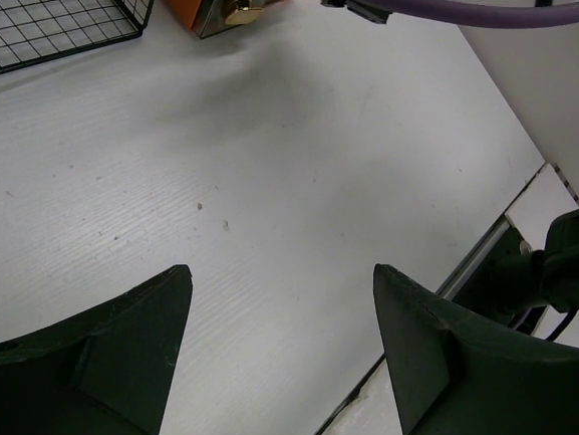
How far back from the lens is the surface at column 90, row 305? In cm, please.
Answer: 26.7 centimetres
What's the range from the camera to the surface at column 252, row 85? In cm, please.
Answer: 40.0 centimetres
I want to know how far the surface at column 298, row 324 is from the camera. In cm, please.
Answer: 33.7 centimetres
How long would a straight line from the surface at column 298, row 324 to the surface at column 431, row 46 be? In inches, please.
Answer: 18.8 inches
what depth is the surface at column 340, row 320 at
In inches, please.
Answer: 14.1 inches
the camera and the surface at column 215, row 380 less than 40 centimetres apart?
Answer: yep
